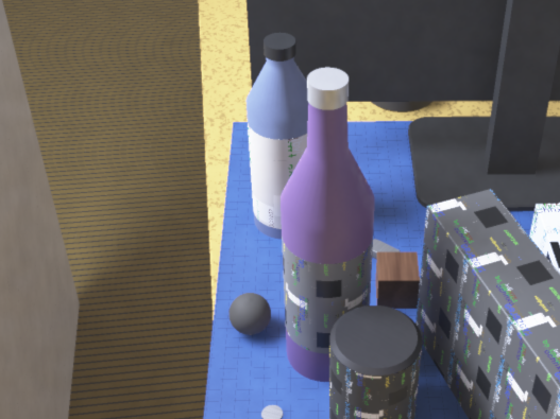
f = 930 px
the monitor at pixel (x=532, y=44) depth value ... 93.2 centimetres
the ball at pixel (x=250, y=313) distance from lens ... 86.4 centimetres
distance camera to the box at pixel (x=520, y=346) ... 67.3 centimetres
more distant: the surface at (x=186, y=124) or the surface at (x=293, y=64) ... The surface at (x=186, y=124)
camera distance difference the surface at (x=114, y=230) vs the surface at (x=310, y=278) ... 137.0 centimetres
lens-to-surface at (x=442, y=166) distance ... 105.9 centimetres
